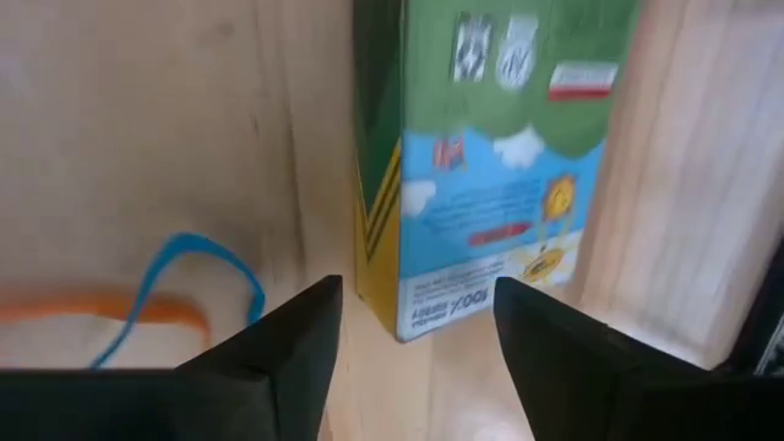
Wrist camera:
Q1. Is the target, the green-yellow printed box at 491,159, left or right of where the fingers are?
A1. right

